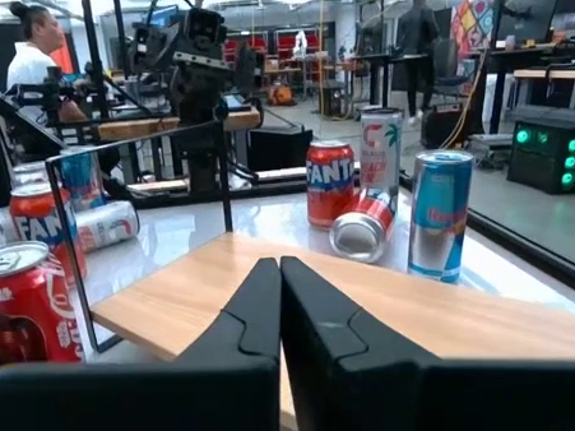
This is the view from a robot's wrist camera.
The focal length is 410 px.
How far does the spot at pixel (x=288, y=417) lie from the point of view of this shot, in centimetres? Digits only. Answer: 24.8
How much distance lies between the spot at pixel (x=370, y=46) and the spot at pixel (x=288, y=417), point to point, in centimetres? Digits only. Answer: 426.5
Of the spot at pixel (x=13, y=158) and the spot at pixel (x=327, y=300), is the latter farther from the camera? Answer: No.
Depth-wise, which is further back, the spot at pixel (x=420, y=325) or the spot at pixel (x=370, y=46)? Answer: spot at pixel (x=370, y=46)
